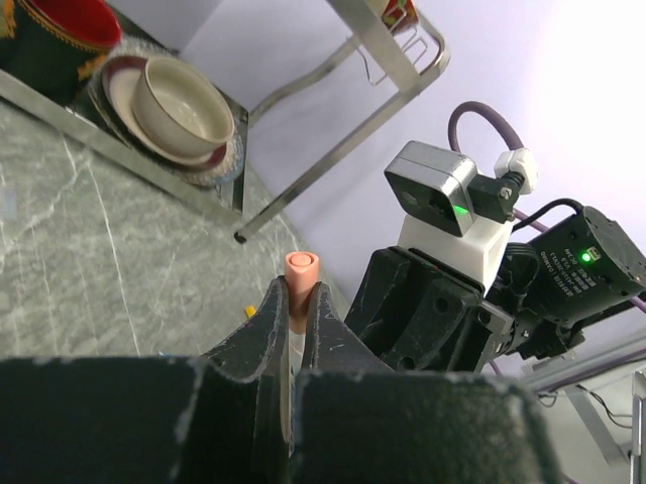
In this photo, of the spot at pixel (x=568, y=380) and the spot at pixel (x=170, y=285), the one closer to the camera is the spot at pixel (x=170, y=285).
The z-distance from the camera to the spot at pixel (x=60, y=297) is 37.3 cm.
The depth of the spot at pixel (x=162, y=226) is 53.1 cm.
